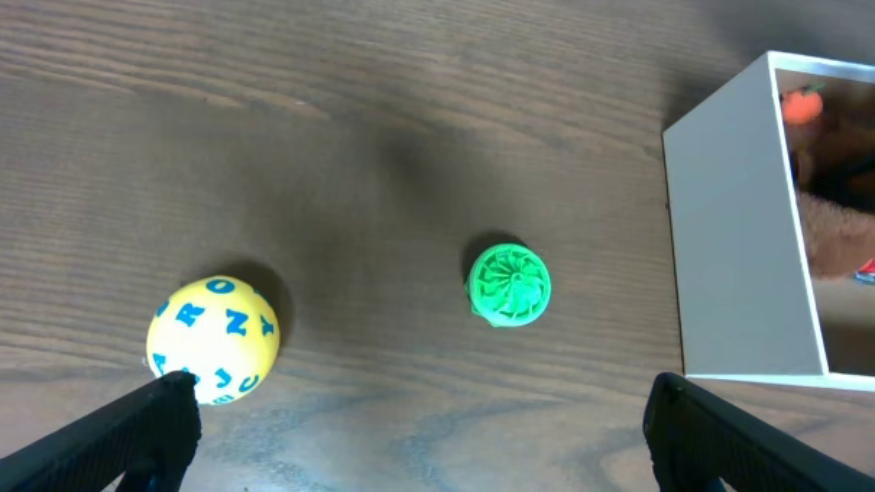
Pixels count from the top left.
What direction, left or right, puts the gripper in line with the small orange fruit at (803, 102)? Right
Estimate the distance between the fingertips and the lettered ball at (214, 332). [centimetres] 16.5 cm
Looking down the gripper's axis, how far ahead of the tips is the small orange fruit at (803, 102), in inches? 9.2 in
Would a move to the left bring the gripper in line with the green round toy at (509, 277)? No
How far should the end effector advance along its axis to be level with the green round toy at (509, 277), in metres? 0.180 m
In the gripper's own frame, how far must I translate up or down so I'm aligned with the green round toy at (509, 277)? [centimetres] Down: 8.1 cm
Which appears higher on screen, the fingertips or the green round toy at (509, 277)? The green round toy at (509, 277)
